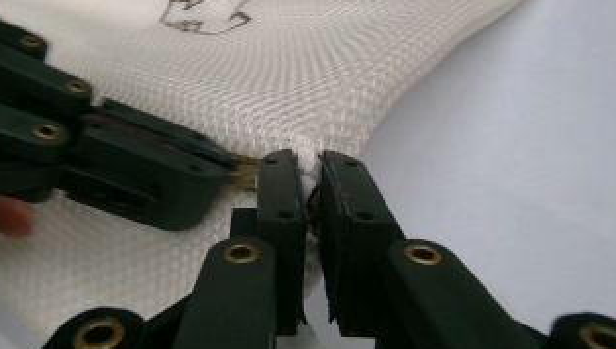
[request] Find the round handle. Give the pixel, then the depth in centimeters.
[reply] not found
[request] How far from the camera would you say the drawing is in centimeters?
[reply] 24.1 centimetres
